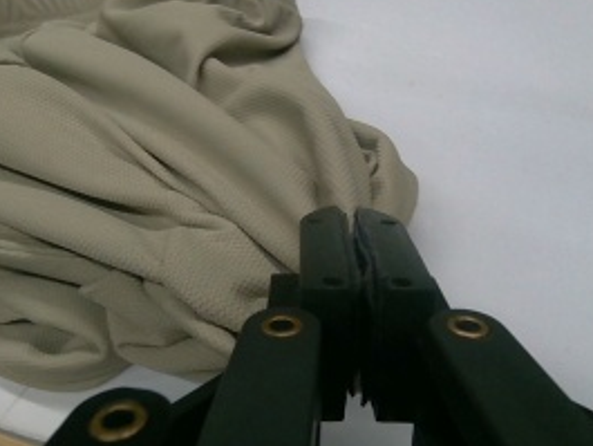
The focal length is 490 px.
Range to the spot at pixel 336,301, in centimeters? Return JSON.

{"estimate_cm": 7.8}

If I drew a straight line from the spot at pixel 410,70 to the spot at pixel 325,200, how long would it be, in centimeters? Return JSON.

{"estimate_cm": 11.0}

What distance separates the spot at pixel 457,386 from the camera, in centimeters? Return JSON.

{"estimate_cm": 6.0}

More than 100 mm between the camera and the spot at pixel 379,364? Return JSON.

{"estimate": false}

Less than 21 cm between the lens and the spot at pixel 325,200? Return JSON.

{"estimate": true}

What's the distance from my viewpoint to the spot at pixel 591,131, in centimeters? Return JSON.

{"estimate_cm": 19.0}

